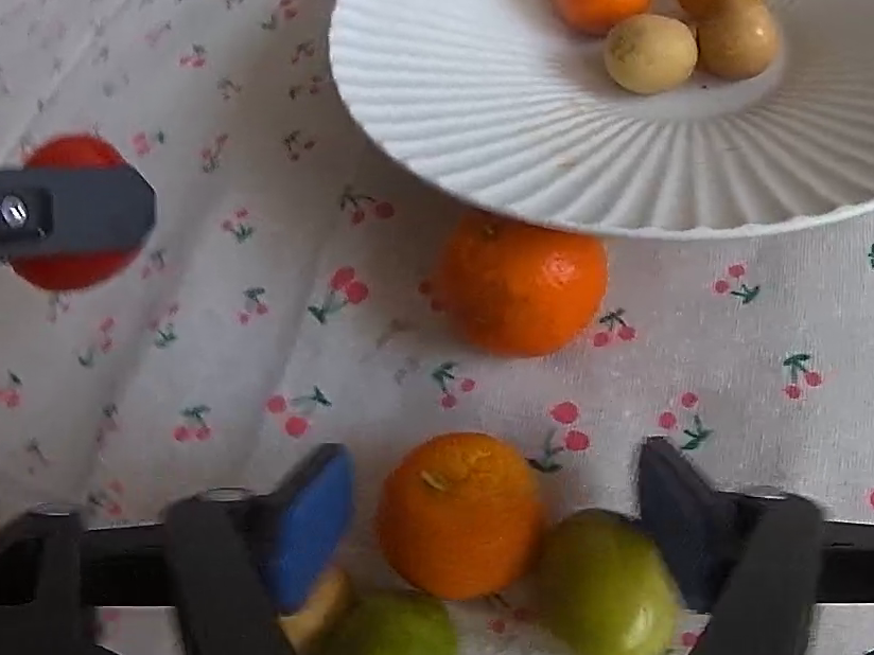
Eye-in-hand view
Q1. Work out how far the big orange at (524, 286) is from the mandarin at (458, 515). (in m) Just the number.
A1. 0.056

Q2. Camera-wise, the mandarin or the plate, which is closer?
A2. mandarin

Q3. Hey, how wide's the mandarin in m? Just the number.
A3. 0.034

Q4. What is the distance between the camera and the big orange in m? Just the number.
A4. 0.183

